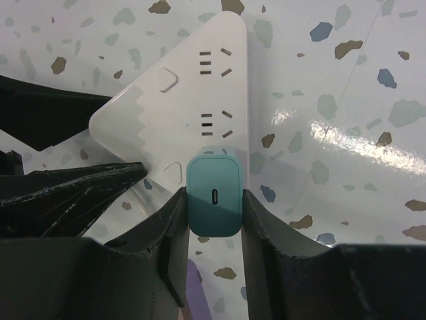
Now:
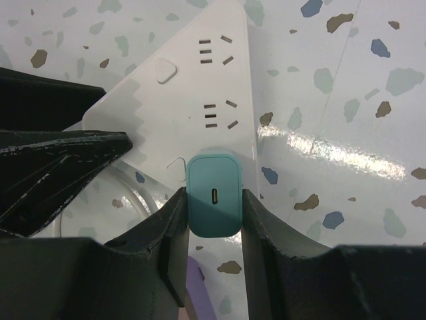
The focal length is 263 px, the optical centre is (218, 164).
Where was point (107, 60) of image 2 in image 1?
[121, 71]
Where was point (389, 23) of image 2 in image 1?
[399, 53]
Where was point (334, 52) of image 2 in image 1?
[340, 79]
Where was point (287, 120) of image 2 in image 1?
[288, 142]
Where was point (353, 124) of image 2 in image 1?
[353, 152]
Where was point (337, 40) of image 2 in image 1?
[344, 67]
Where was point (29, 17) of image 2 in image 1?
[50, 24]
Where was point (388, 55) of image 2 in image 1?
[394, 86]
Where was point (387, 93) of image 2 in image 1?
[389, 124]
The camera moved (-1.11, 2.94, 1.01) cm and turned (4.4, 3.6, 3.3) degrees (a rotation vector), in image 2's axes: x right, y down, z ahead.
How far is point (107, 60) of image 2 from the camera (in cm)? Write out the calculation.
Match in image 1: (121, 71)
Lens distortion: small
With the camera's turn undone = (121, 71) rotated by (-4.4, -3.6, -3.3) degrees = (100, 97)
Shift in y = 97 - 60 = 37 px
Pixels from centre = 97 - 164 = -67 px
Depth = (focal length × move down - pixels from centre × move ahead) / shift = (263 × 2.94 - (-67) × 1.01) / 37 = (773.22 - (-67.67)) / 37 = 840.89 / 37 = 22.7 cm
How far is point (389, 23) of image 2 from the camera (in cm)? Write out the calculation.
Match in image 1: (399, 53)
Lens distortion: small
With the camera's turn undone = (399, 53) rotated by (-4.4, -3.6, -3.3) degrees = (365, 71)
Shift in y = 71 - 23 = 48 px
Pixels from centre = 71 - 164 = -93 px
Depth = (focal length × move down - pixels from centre × move ahead) / shift = (263 × 2.94 - (-93) × 1.01) / 48 = (773.22 - (-93.93)) / 48 = 867.15 / 48 = 18.1 cm
